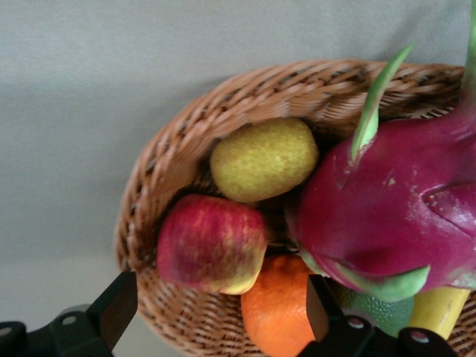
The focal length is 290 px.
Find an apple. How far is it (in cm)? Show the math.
Position in the image: (212, 243)
Edge pixels: (159, 233), (264, 255)
Apparent span = sqrt((264 - 159)^2 + (255 - 233)^2) = 107 px
True span: about 6.7 cm
Depth = focal length * true span / apparent span = 290 * 6.7 / 107 = 18.2 cm
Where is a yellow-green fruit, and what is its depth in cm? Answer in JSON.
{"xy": [265, 158], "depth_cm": 15.8}
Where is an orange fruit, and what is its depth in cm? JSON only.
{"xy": [278, 315], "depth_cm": 19.5}
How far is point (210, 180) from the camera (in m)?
0.211
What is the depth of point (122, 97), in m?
0.207
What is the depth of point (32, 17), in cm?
18.7
